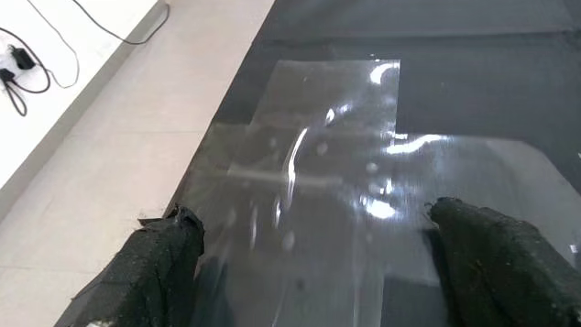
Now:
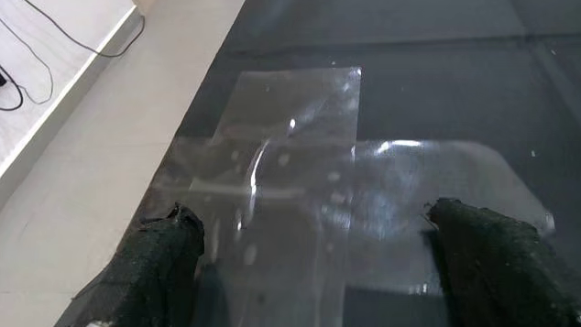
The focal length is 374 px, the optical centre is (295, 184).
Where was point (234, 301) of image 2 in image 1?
[273, 285]
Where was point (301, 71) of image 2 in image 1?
[338, 62]
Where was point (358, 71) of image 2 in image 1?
[397, 65]
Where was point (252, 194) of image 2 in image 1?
[290, 182]
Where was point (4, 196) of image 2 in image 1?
[29, 176]
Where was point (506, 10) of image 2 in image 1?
[552, 7]
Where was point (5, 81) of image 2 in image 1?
[34, 64]
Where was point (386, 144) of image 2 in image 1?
[426, 137]
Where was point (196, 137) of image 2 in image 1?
[233, 124]
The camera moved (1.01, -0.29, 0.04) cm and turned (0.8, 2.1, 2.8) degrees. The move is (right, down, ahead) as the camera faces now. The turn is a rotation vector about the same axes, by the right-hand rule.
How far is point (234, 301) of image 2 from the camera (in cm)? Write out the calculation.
Same point in image 1: (273, 285)
Lens distortion: small
With the camera's turn undone = (273, 285) rotated by (-0.8, -2.1, -2.8) degrees = (264, 292)
Disparity in x = 264 - 234 = 30 px
Pixels from centre = 264 - 295 = -31 px
Depth = (focal length * move right - pixels from centre * move ahead) / disparity = (374 * 1.01 - (-31) * 0.04) / 30 = (377.74 - (-1.24)) / 30 = 378.98 / 30 = 12.6 cm
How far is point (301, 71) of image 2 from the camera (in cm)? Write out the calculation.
Same point in image 1: (338, 62)
Lens distortion: small
With the camera's turn undone = (338, 62) rotated by (-0.8, -2.1, -2.8) degrees = (318, 67)
Disparity in x = 318 - 301 = 17 px
Pixels from centre = 318 - 295 = 23 px
Depth = (focal length * move right - pixels from centre * move ahead) / disparity = (374 * 1.01 - 23 * 0.04) / 17 = (377.74 - 0.92) / 17 = 376.82 / 17 = 22.2 cm
